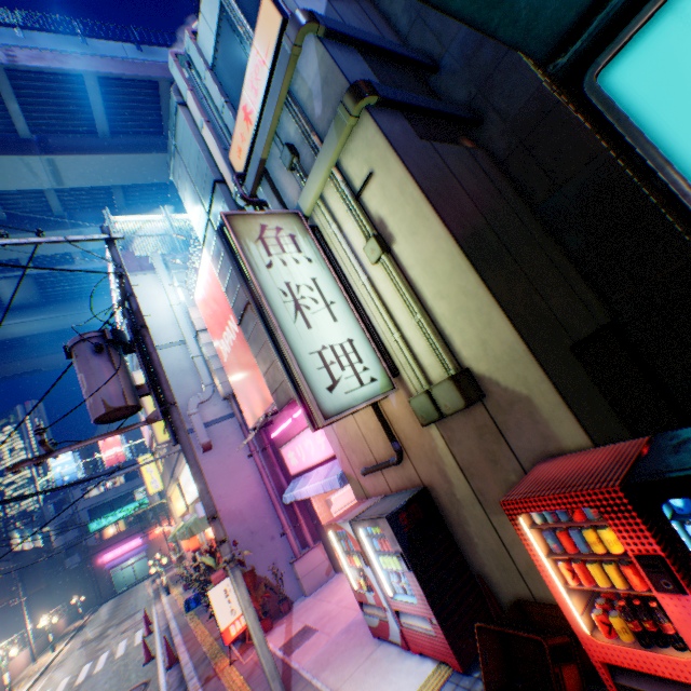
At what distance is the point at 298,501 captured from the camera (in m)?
11.2

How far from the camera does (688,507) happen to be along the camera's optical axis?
234cm

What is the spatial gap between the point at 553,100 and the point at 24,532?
58747 millimetres

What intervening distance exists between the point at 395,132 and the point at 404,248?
1591 millimetres

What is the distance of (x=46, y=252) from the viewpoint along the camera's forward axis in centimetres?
2289

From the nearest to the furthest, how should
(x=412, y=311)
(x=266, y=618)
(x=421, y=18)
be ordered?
(x=412, y=311) < (x=421, y=18) < (x=266, y=618)

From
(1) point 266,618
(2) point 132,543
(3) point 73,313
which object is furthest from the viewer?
(2) point 132,543

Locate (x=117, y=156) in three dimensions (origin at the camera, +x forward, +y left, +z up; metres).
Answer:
(19.59, 12.95, 10.75)

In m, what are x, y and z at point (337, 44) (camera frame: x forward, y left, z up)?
(5.15, 0.12, 4.48)

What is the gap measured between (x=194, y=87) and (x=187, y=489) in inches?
571

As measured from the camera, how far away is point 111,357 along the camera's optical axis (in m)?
6.47

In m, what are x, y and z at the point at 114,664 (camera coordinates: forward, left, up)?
(13.95, 9.30, -12.88)

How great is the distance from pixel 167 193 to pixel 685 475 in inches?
1180

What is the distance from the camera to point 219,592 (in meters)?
8.36

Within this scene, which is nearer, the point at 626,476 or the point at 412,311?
the point at 626,476

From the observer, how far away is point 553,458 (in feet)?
12.1

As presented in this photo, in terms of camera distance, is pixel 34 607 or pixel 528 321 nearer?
pixel 528 321

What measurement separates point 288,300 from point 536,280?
333 cm

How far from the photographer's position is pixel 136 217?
13930 millimetres

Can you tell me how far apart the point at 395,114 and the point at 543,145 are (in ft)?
7.75

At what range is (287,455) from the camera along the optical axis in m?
10.8

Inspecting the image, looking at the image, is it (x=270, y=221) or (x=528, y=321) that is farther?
(x=270, y=221)

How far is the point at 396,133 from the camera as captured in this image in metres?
4.68
